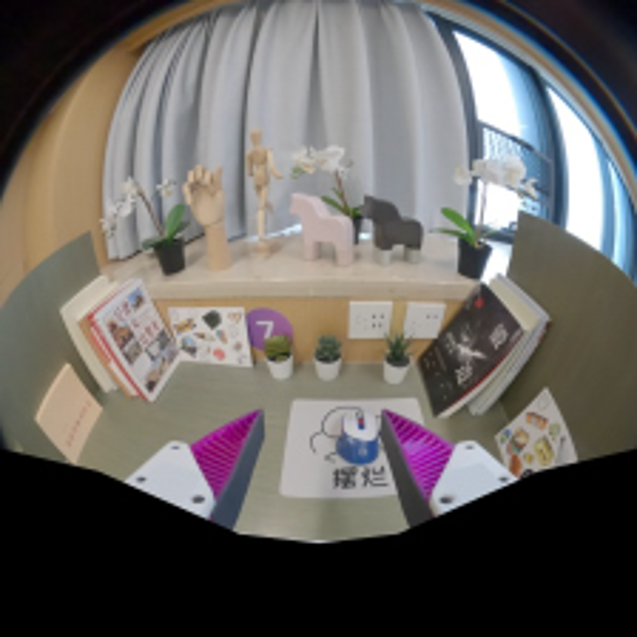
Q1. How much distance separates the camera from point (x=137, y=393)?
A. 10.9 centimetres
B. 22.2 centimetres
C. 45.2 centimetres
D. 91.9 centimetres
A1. C.

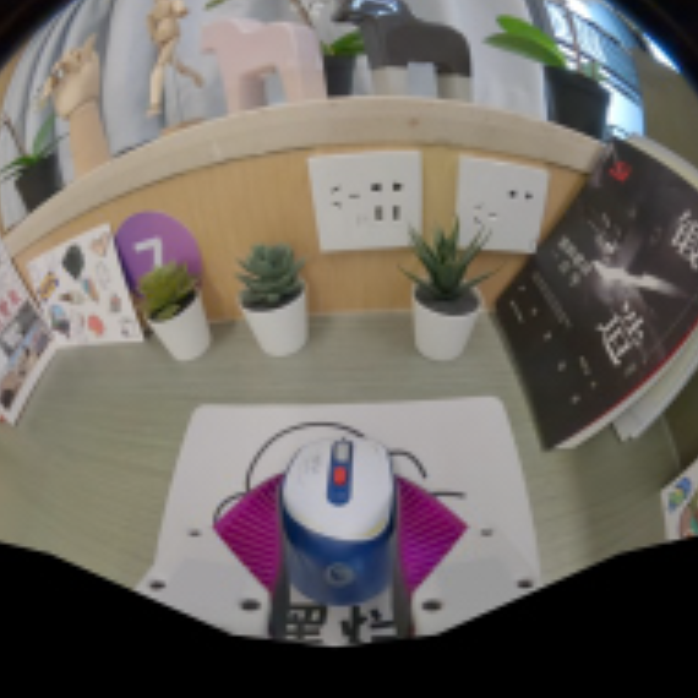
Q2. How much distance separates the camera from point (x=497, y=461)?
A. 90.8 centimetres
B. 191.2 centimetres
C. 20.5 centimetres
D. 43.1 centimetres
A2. C.

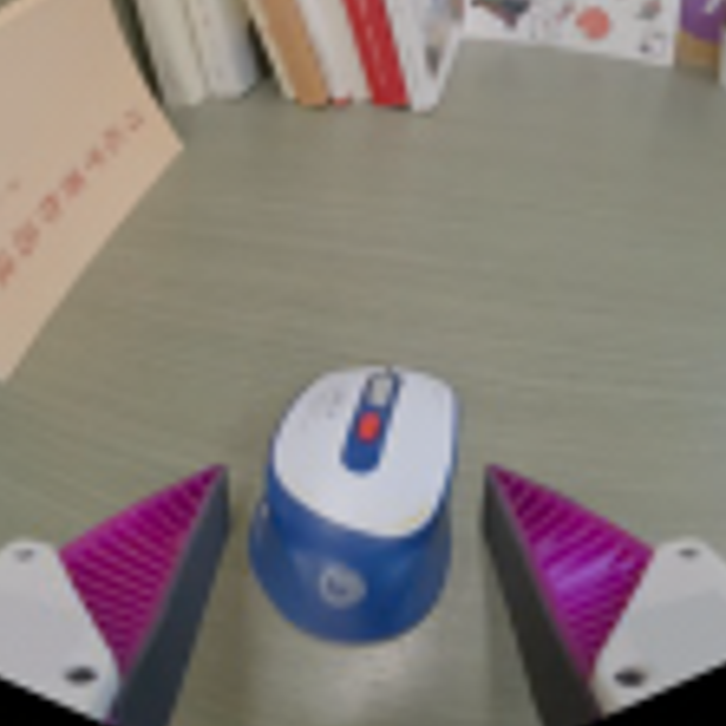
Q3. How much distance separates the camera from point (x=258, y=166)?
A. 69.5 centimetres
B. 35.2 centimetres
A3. B.

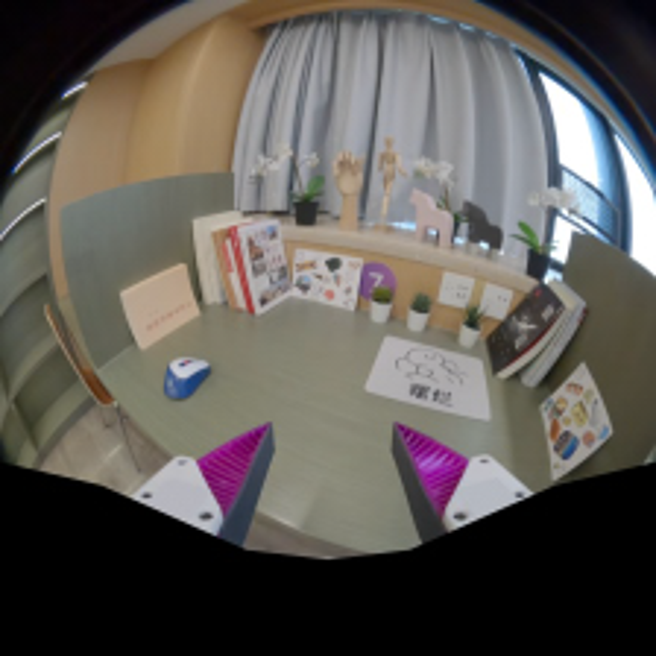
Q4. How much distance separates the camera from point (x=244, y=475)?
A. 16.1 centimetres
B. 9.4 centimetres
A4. B.

